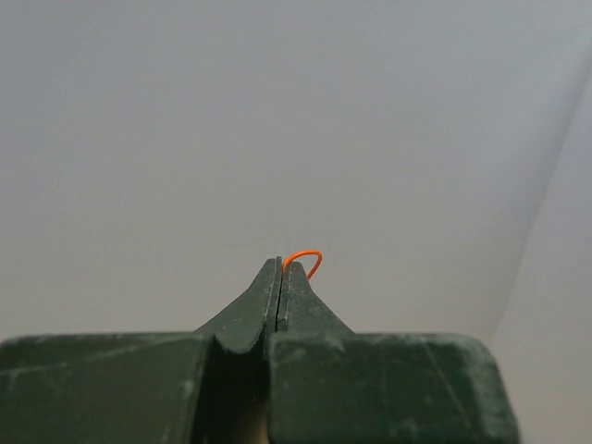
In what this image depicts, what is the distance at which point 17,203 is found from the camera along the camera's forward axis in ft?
1.090

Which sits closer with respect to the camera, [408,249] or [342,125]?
[342,125]

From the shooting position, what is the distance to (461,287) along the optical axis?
751 mm

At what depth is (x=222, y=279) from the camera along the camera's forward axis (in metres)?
0.472

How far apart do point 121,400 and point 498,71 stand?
0.697 meters

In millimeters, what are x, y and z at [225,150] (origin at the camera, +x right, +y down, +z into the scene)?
(-83, -87, 410)

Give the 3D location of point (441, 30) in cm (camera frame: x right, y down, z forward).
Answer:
(20.0, -27.4, 50.0)

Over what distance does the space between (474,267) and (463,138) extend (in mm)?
291

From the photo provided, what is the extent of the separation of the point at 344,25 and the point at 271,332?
1.445 feet

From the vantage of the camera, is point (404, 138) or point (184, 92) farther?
point (404, 138)

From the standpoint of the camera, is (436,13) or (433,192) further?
(433,192)

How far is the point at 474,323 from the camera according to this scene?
831 millimetres

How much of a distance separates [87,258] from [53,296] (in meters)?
0.052

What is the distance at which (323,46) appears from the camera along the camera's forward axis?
1.388 feet

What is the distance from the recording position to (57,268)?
1.210 feet

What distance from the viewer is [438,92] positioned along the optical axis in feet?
1.754

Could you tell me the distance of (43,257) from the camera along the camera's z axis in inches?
14.13

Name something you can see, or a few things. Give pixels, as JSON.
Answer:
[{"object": "orange cable", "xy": [305, 252]}]
